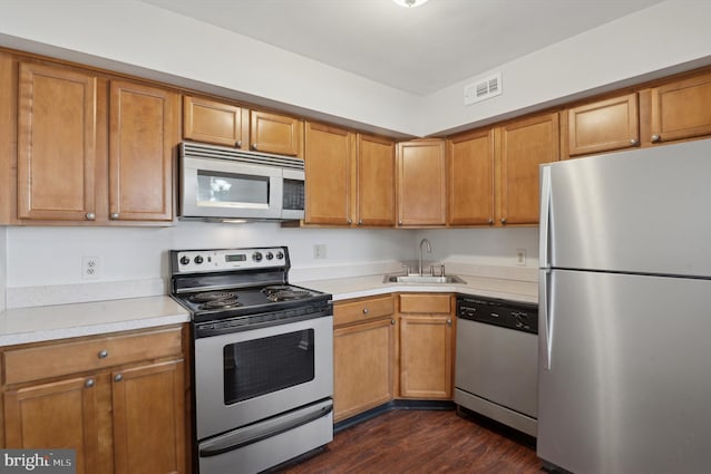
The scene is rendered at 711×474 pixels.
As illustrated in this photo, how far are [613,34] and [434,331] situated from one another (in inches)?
85.2

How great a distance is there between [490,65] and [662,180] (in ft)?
4.90

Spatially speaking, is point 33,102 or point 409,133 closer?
point 33,102

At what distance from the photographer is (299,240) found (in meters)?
2.95

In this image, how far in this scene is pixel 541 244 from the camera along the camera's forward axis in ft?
6.57

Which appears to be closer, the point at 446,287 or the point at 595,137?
the point at 595,137

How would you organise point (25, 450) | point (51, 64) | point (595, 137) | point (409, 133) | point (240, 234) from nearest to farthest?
1. point (25, 450)
2. point (51, 64)
3. point (595, 137)
4. point (240, 234)
5. point (409, 133)

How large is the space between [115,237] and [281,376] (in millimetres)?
1290

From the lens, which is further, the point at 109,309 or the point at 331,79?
the point at 331,79

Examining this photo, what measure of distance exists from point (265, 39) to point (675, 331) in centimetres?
265

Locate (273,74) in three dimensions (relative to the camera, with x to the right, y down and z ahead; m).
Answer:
(-0.53, -1.06, 2.38)

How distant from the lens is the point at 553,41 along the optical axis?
7.65 ft

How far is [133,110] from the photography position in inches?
78.3

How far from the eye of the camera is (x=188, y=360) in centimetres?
184

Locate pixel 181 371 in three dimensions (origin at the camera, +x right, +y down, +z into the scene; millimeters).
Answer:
(-867, 669, 1824)

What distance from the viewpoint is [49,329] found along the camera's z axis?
153cm

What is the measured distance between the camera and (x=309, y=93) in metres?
2.54

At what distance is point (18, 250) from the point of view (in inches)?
76.7

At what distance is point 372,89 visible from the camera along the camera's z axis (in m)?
2.91

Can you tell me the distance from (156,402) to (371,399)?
1.42 m

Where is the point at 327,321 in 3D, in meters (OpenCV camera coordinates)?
(-0.18, 0.53, 2.28)

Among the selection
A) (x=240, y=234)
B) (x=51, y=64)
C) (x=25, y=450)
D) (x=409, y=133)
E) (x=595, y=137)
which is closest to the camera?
(x=25, y=450)

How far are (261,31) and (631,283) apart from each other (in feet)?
7.88
